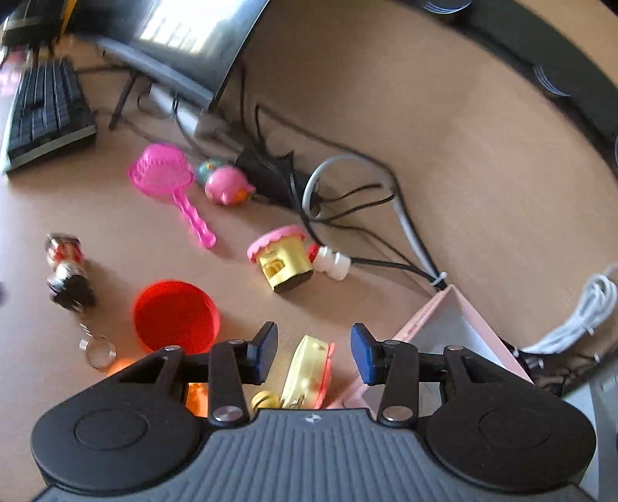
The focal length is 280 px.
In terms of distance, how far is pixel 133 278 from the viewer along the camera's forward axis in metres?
0.199

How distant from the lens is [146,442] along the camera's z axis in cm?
4.2

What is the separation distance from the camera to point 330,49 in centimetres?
30.6

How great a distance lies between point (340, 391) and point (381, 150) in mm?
277

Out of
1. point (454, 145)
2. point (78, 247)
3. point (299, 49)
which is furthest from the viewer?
point (299, 49)

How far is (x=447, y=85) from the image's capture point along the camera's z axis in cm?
25.7

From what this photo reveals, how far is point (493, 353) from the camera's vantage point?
25.6 centimetres

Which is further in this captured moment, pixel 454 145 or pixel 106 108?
pixel 106 108

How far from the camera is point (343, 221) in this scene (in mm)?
389

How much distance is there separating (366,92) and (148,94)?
15.60 inches

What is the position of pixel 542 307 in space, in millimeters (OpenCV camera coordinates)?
(298, 58, 279)

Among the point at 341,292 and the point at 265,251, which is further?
the point at 341,292

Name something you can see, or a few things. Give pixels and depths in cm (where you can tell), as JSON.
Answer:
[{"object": "yellow keychain toy", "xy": [307, 373], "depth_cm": 17.9}, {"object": "pink box", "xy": [455, 328], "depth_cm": 28.2}, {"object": "cables", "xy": [362, 209]}]

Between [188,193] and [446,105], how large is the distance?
311 mm

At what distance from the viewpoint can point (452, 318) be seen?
282mm

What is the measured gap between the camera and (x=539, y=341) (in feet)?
0.954

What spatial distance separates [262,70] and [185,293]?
35.6 centimetres

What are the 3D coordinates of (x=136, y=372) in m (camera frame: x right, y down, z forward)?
(-0.052, 0.033, 0.070)
